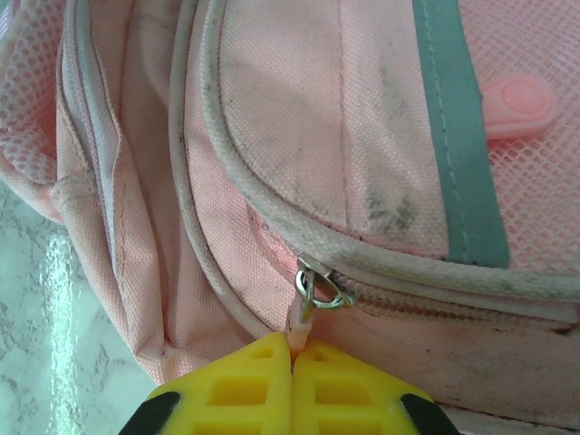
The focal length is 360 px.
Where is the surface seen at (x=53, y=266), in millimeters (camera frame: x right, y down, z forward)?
(-106, 21, 159)

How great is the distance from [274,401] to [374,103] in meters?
0.072

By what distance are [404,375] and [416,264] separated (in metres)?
0.036

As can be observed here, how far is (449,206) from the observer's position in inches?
3.22

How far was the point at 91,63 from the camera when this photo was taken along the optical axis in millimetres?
114

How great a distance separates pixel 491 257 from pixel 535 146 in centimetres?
3.1

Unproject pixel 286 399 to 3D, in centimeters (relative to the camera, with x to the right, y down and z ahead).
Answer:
(-0.1, 3.3, 6.5)

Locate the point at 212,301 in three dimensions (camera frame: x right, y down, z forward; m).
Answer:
(-0.025, 0.026, 0.116)

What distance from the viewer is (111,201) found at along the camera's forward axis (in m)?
0.109

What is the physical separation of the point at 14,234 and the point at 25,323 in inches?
1.64

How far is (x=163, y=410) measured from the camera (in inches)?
2.44

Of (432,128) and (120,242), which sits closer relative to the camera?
(432,128)

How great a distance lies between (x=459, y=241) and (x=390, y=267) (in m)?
0.017

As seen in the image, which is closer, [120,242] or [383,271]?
[383,271]

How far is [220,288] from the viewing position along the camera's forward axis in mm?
110

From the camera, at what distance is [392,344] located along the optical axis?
9.4 centimetres

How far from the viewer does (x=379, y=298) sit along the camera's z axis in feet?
0.281

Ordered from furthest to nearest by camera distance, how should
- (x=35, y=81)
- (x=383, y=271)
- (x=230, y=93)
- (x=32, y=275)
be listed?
(x=32, y=275), (x=35, y=81), (x=230, y=93), (x=383, y=271)

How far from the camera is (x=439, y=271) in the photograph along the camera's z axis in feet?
0.254

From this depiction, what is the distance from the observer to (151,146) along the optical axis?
12.3 cm

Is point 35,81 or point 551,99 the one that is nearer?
point 551,99

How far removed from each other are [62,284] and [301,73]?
0.452ft

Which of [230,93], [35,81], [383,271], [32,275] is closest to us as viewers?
[383,271]
